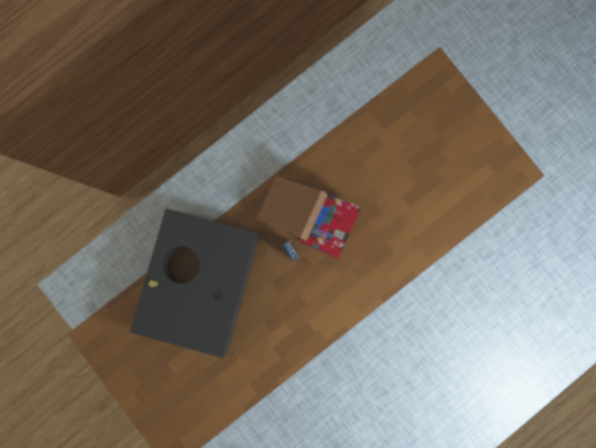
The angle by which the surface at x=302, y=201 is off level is 39°.
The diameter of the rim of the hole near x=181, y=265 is 0.050 m.
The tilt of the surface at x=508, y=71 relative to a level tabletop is 0°.
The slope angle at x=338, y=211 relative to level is 0°.
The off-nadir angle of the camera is 5°.
